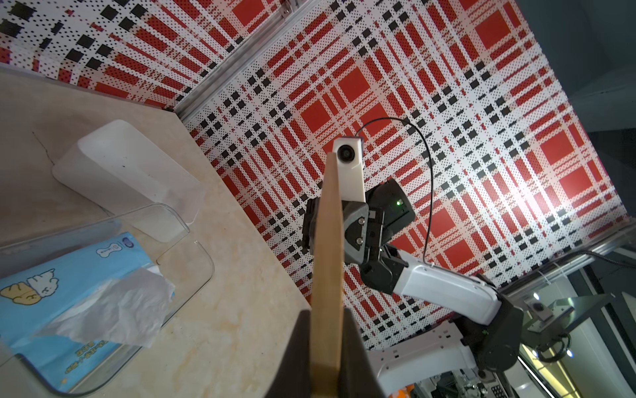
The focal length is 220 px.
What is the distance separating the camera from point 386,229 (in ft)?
1.090

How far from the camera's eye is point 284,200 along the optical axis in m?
0.743

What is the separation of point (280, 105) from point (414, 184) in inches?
18.74

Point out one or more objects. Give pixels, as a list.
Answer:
- light-blue tissue paper pack [51, 293]
- clear tissue box [185, 254]

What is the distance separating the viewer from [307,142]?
706 millimetres

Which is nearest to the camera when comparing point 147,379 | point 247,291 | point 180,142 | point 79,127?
point 147,379

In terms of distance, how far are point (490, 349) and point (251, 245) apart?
1.822ft

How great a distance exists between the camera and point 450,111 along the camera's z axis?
2.135ft

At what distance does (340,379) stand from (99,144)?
1.449ft

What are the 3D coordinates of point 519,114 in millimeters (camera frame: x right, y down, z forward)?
(562, -219, 633)

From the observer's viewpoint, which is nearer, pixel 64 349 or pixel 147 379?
pixel 64 349

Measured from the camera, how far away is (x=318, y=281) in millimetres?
66

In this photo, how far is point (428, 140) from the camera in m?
0.668

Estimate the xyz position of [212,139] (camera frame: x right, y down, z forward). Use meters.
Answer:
(-0.361, -0.178, 0.735)

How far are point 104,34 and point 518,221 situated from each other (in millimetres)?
1098

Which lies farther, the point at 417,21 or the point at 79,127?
the point at 417,21

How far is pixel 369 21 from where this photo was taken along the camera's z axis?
63.5 cm

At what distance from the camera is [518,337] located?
0.384m
